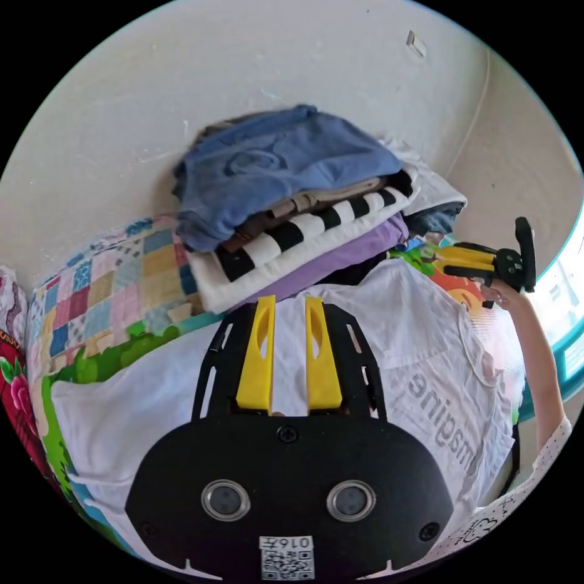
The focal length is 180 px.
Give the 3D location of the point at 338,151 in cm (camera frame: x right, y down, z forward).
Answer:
(7.1, -21.9, 21.5)

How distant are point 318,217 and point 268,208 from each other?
0.215ft

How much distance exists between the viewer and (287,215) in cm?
19.8

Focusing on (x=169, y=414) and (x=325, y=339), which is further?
(x=169, y=414)

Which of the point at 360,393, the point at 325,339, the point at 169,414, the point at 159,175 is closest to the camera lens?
the point at 360,393

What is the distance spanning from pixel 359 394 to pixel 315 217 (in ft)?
0.654

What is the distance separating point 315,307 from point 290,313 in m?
0.145

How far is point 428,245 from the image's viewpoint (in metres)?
0.445

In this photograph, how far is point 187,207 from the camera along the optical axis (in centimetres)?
17.6

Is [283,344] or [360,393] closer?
[360,393]

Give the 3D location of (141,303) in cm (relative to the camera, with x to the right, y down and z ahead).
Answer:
(-25.0, 1.8, 22.6)

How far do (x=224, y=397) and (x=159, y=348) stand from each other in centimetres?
20.3

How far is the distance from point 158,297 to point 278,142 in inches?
12.40

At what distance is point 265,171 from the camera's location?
0.561ft

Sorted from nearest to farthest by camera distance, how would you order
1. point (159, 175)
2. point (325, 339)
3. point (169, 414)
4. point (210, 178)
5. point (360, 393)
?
point (360, 393), point (325, 339), point (169, 414), point (210, 178), point (159, 175)

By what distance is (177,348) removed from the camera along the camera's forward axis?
0.636 ft

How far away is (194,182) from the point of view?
0.215m

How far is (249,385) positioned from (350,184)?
268 millimetres

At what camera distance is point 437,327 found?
0.244m

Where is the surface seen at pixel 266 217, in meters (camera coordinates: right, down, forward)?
(-0.029, -0.085, 0.189)

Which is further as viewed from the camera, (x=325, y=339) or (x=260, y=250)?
(x=260, y=250)

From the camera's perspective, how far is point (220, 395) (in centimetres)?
6.0

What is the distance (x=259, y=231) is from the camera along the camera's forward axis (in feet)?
0.634
